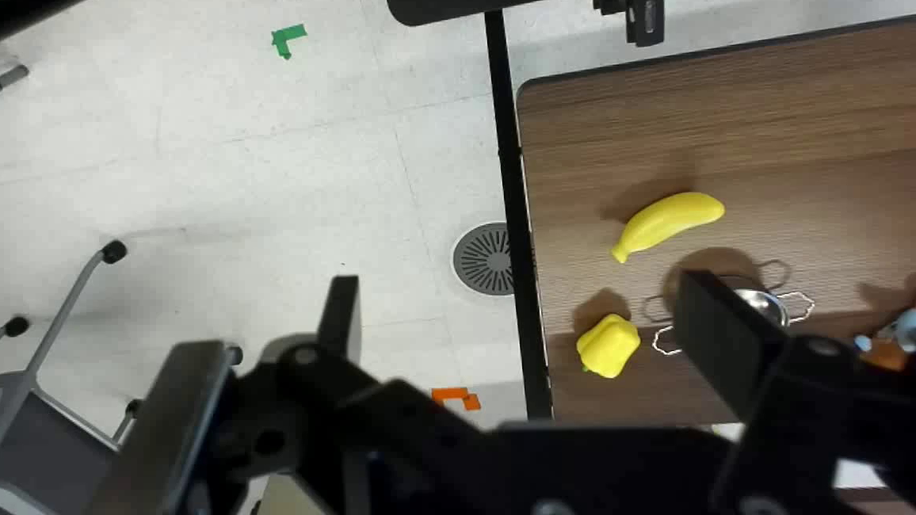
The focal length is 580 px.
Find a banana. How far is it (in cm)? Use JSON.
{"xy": [685, 211], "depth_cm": 52.5}
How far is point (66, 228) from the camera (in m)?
1.59
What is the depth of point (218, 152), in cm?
140.2
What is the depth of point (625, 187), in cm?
53.4
